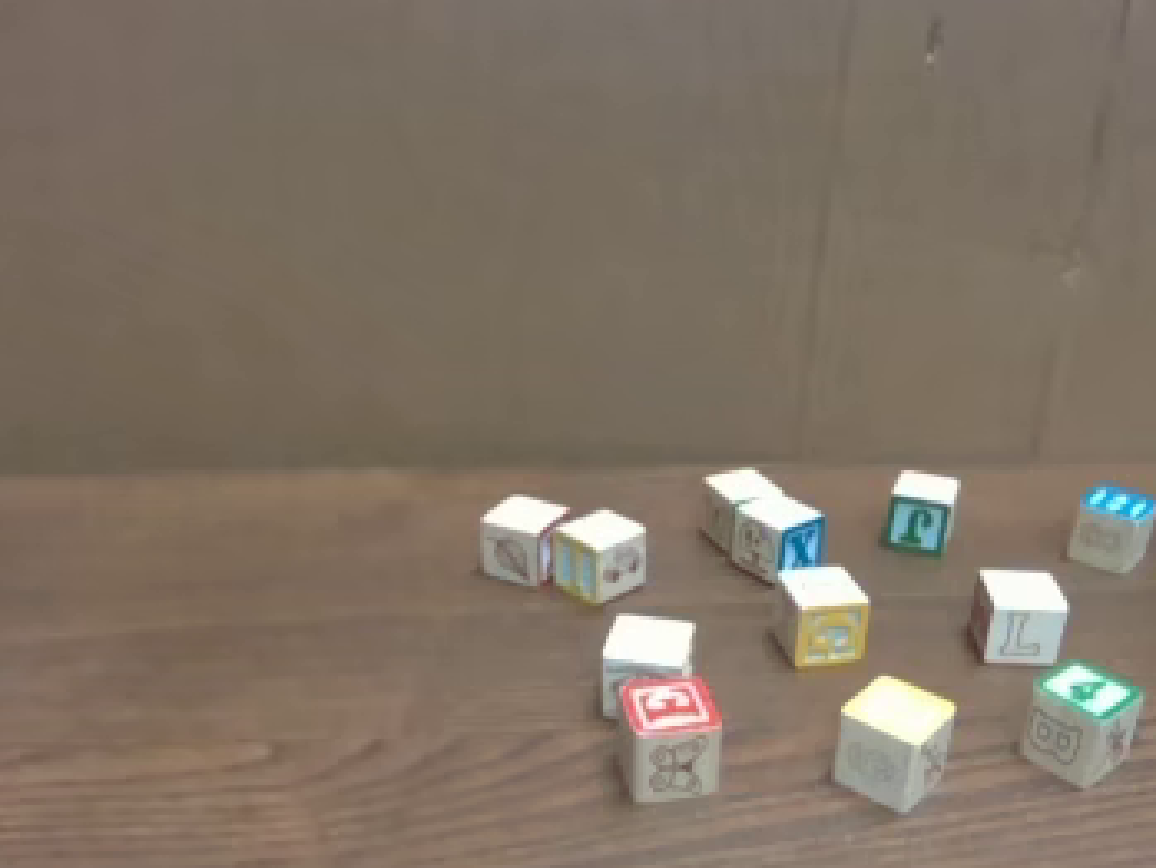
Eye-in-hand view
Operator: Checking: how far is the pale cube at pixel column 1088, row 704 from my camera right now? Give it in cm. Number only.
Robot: 37.8
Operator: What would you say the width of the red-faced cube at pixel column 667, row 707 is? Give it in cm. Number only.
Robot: 3.3
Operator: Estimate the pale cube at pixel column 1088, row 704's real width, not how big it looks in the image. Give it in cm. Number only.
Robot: 3.6
